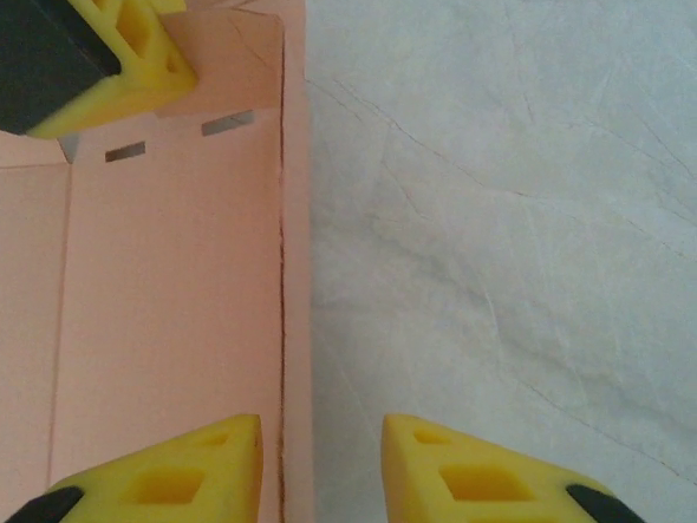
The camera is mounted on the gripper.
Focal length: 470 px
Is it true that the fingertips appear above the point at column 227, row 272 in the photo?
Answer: No
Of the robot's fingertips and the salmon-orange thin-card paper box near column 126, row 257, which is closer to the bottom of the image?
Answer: The robot's fingertips
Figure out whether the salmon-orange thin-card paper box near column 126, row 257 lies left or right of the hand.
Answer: Left
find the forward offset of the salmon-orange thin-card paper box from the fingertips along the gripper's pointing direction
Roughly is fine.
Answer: 0.08 meters
